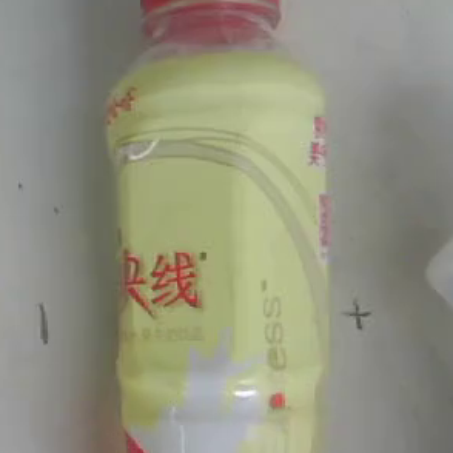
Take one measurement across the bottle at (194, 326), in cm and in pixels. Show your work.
Actual span ~ 6.2 cm
Endpoints: (119, 329), (328, 323)
Span in pixels = sqrt((328 - 119)**2 + (329 - 323)**2) = 209 px
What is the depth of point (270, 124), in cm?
20.7
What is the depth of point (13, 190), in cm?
26.8
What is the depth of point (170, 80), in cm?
20.7
